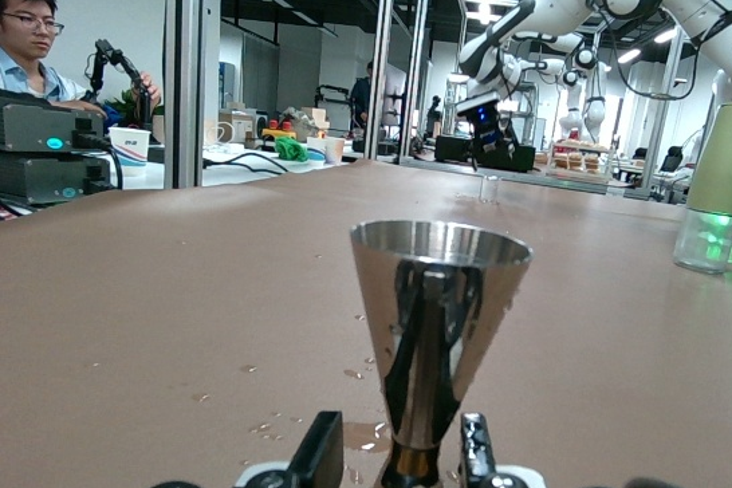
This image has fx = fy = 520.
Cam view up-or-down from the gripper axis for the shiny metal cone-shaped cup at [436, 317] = up
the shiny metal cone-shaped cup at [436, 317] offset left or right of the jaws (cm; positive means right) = 1.1
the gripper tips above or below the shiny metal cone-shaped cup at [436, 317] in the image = below
